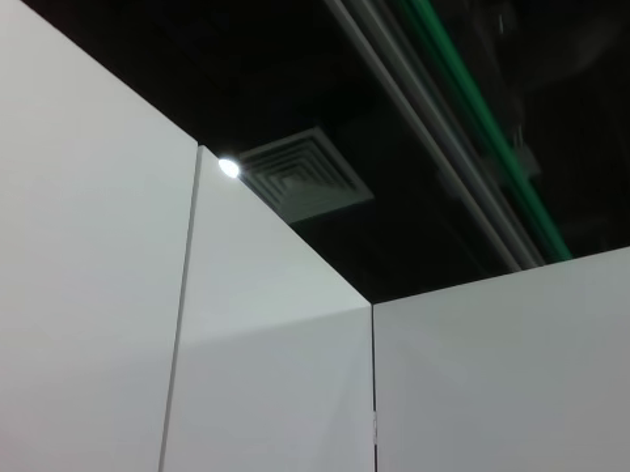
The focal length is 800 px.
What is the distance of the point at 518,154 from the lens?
3781mm

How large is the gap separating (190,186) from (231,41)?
2.17 metres

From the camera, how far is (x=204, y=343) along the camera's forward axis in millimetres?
754

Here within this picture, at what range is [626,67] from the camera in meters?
3.53

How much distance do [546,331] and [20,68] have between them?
69.5cm

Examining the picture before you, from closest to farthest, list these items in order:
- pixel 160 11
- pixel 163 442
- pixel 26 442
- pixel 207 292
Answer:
pixel 26 442 → pixel 163 442 → pixel 207 292 → pixel 160 11

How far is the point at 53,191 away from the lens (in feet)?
2.08

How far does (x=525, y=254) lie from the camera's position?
13.143 feet

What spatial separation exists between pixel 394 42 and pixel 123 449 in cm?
226.1

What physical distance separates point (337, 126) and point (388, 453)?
2475 mm

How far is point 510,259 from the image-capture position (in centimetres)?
399.7

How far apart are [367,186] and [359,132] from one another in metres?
0.43

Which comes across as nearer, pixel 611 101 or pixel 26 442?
pixel 26 442

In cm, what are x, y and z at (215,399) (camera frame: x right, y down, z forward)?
(-9.3, 15.3, 74.1)

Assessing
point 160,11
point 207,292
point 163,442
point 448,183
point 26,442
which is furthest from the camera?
point 448,183

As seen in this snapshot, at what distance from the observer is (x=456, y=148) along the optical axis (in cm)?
320.0

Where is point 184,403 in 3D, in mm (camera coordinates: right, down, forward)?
(-115, 147, 697)

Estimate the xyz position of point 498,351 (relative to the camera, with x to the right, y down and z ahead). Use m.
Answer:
(0.236, 0.149, 1.031)

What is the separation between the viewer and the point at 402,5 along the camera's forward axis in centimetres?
263.1

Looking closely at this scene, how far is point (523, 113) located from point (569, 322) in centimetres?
285.8

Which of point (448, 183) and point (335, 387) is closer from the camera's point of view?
point (335, 387)

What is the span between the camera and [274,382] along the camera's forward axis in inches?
33.43

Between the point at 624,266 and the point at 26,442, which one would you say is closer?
the point at 26,442
